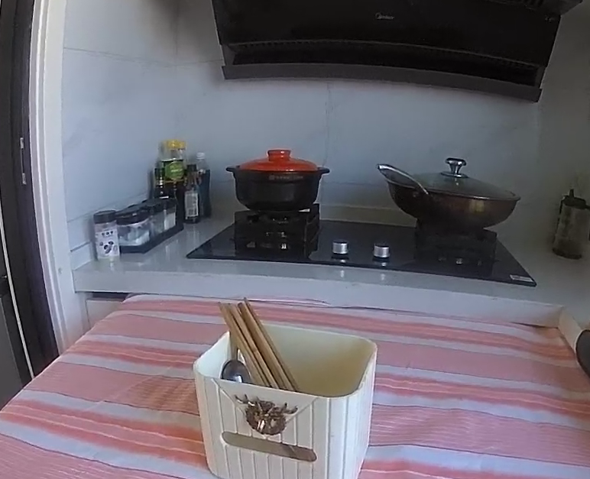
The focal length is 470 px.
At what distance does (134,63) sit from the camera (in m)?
1.180

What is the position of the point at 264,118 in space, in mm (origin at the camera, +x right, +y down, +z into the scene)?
(-98, -375, 1413)

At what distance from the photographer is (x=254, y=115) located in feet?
4.640

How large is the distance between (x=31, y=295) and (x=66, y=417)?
1.648 ft

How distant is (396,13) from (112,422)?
1.108 meters

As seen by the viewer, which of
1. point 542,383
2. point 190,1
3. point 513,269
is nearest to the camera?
point 542,383

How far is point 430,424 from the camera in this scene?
518 mm

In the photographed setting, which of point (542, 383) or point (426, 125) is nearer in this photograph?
point (542, 383)

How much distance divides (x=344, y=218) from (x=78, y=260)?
766mm

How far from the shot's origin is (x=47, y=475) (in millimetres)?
427

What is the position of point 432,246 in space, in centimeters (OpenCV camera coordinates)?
(31.3, 0.9, 105.1)

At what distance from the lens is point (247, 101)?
140.8 cm

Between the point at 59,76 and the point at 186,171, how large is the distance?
21.86 inches

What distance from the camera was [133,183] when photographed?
1.245 m

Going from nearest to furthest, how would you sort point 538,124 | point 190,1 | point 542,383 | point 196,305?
point 542,383 < point 196,305 < point 538,124 < point 190,1

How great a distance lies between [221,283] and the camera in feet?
2.995

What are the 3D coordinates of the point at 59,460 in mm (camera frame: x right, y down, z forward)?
(-283, 233, 453)

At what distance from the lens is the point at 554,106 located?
4.020ft

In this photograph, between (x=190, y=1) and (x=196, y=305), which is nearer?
(x=196, y=305)

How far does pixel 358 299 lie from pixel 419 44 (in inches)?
28.81

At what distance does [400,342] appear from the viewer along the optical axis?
2.415 feet

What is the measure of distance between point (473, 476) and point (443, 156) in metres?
1.066

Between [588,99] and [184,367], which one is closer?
[184,367]
